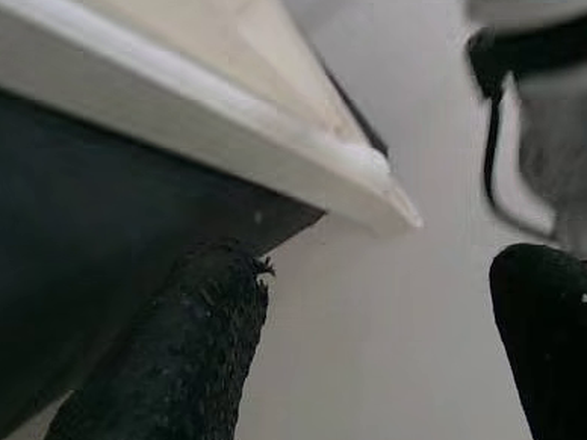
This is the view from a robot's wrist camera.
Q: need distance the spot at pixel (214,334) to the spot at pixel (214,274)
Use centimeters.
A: 1.3 centimeters
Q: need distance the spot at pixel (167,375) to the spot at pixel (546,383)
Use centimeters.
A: 4.8 centimeters
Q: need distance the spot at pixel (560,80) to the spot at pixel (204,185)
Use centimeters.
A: 19.7 centimeters
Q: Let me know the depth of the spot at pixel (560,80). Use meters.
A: 0.198 meters
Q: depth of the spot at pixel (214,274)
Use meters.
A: 0.084 meters
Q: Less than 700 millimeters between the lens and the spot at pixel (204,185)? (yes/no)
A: yes
